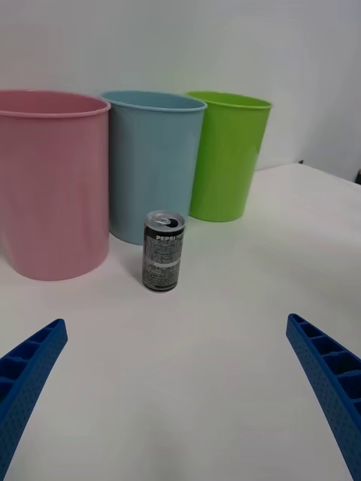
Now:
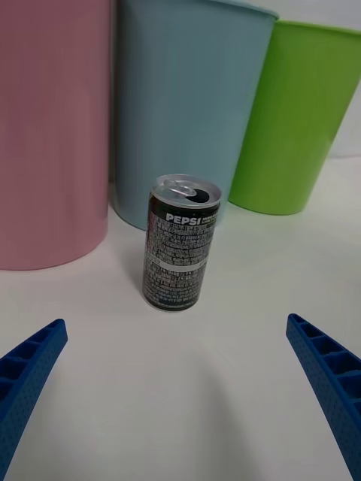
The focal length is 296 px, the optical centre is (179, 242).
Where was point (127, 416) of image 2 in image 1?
[149, 344]
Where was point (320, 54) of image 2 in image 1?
[236, 121]
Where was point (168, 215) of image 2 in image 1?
[157, 236]
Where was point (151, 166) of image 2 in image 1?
[137, 202]
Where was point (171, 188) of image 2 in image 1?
[156, 220]
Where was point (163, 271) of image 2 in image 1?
[156, 268]
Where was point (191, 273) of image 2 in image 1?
[172, 267]
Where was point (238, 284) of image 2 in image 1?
[201, 271]
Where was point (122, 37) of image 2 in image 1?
[113, 127]
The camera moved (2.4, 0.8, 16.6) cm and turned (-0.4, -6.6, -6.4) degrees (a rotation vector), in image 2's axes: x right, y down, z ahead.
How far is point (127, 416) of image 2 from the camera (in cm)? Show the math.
Match in image 1: (149, 344)
Lens distortion: small
Without the rotation = (149, 344) rotated by (0.4, 6.6, 6.4) degrees = (172, 339)
Disparity in y = 339 - 416 = -77 px
Pixels from centre = 339 - 242 = 97 px
Depth = (focal length · move down - pixels from centre · move ahead) / disparity = (296 · 0.8 - 97 · 16.6) / (-77) = (236.8 - 1610.2) / (-77) = -1373.4 / (-77) = 17.8 cm
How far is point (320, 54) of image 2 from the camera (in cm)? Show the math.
Match in image 1: (236, 121)
Lens distortion: small
Without the rotation = (236, 121) rotated by (0.4, 6.6, 6.4) degrees = (286, 124)
Disparity in y = 124 - 54 = 70 px
Pixels from centre = 124 - 242 = -118 px
Depth = (focal length · move down - pixels from centre · move ahead) / disparity = (296 · 0.8 - (-118) · 16.6) / 70 = (236.8 - (-1958.8)) / 70 = 2195.6 / 70 = 31.4 cm
